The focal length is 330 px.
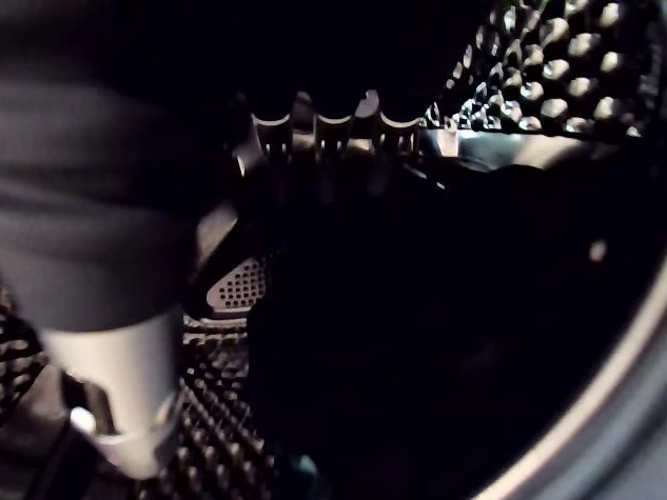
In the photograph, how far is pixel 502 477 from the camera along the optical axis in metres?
0.066

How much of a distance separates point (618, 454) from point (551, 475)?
0.041ft

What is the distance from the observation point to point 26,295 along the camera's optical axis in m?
0.060

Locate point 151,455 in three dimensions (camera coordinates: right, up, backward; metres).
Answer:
(-0.050, -0.057, -0.087)

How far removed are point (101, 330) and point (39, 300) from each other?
1.2 centimetres

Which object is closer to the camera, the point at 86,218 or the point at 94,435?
the point at 86,218

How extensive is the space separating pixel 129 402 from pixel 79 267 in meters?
0.038

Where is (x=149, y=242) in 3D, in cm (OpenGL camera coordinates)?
(-3.5, 0.1, -6.2)

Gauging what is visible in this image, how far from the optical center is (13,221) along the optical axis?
0.172 ft

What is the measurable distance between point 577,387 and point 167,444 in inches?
4.01

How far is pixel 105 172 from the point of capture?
51mm

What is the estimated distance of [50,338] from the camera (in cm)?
6.4

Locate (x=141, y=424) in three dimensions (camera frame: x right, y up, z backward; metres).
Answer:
(-0.049, -0.044, -0.080)

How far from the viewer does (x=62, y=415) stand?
13.1 cm

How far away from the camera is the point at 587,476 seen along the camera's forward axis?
0.061 m

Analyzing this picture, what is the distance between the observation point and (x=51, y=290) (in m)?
0.059

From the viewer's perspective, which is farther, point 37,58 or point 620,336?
point 620,336

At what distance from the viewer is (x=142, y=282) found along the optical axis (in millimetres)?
65

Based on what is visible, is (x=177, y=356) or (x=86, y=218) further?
(x=177, y=356)
